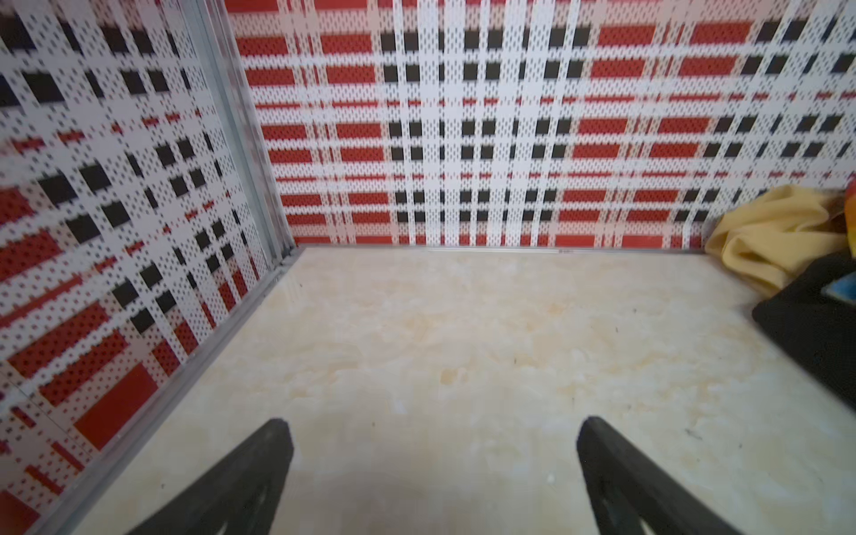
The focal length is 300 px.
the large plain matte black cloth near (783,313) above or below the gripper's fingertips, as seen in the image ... Above.
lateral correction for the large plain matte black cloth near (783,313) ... Right.
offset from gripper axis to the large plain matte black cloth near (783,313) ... 37.4 cm right, then 9.8 cm down.
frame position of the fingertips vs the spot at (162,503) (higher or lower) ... Higher.
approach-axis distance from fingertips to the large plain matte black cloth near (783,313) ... 19.7 cm.
